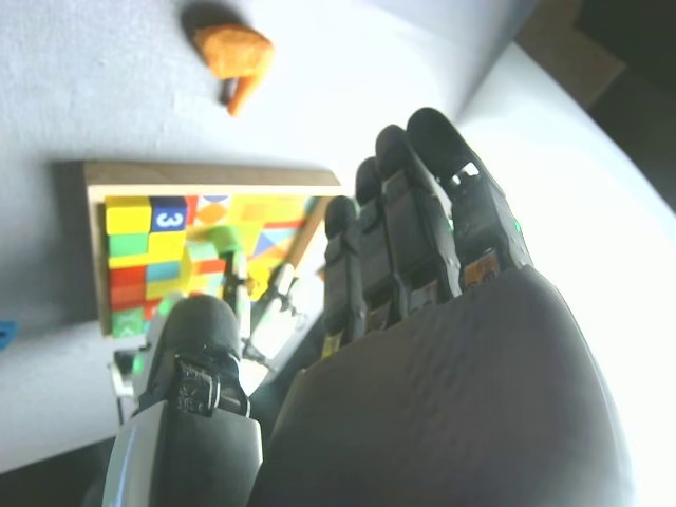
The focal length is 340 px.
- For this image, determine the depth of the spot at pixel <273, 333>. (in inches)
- 16.9 inches
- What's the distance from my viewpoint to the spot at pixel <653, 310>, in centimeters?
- 40.5 centimeters
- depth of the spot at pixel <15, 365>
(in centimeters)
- 39.4 centimeters
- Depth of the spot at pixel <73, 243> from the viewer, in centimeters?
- 29.6 centimeters
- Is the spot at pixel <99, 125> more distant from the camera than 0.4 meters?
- No
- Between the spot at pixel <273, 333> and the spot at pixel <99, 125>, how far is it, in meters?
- 0.280 meters
